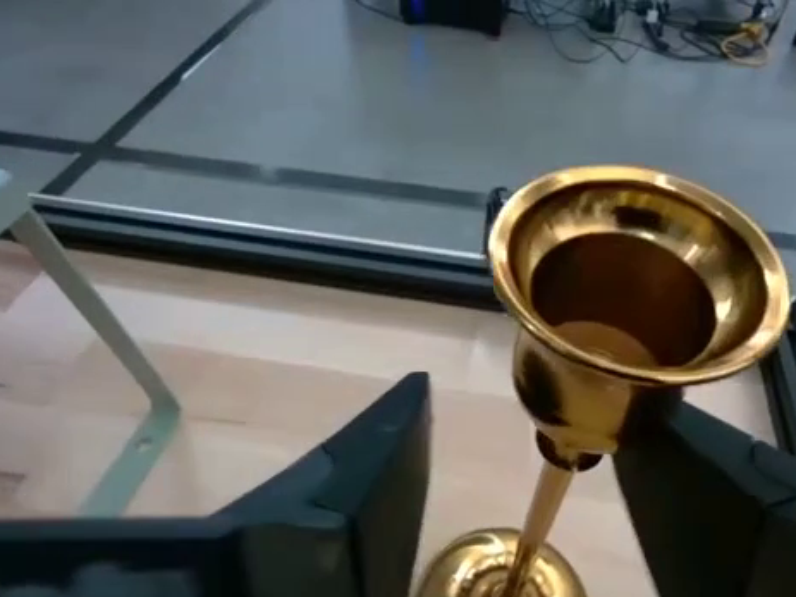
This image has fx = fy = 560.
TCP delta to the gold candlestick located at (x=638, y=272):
right: 1.1 centimeters, then up: 3.3 centimeters, then back: 2.3 centimeters
